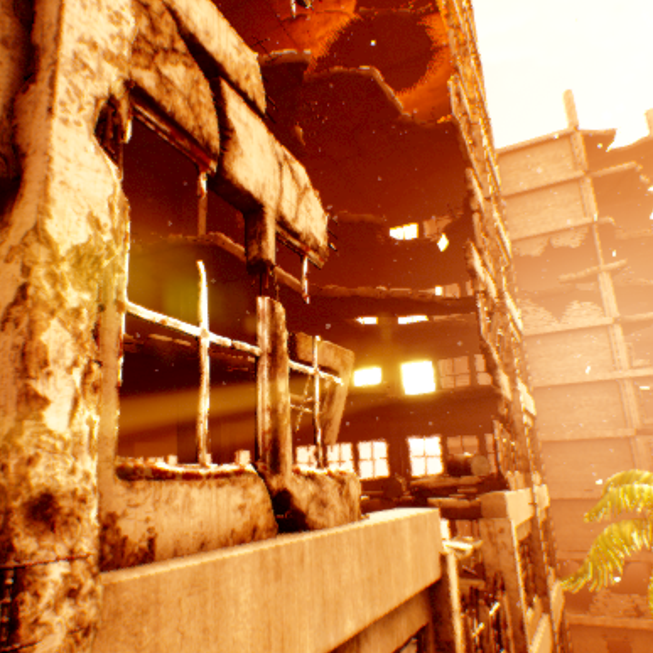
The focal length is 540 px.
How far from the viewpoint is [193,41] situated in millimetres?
3246

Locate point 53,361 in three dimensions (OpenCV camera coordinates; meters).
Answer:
(-0.90, 0.12, 1.71)

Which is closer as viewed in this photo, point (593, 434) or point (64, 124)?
point (64, 124)

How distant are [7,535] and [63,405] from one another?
16.3 inches

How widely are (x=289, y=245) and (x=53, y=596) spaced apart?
9.87ft

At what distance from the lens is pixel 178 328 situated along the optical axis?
2.79 meters

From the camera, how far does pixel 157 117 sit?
113 inches

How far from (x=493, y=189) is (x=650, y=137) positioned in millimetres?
21811

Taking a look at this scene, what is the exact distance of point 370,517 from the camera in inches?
186

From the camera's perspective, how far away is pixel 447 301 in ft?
52.5

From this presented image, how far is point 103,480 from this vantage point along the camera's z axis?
2.05m

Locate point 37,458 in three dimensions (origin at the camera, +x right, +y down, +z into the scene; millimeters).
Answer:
(-894, 408, 1601)

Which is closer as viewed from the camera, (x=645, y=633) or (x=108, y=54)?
(x=108, y=54)

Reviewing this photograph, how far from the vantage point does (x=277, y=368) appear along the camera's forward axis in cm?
351

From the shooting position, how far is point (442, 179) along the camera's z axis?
2162cm

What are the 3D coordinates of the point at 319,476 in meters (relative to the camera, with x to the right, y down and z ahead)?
(-0.06, 1.07, 3.82)

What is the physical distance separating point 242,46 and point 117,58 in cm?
178

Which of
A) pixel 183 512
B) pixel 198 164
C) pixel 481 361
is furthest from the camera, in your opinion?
pixel 481 361

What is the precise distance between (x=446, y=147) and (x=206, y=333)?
18416 millimetres

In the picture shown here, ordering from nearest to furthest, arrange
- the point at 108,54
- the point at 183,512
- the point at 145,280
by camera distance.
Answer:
the point at 108,54
the point at 183,512
the point at 145,280

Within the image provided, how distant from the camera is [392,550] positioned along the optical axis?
4484 millimetres

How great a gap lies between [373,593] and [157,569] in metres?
2.38

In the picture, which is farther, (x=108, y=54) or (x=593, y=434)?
(x=593, y=434)
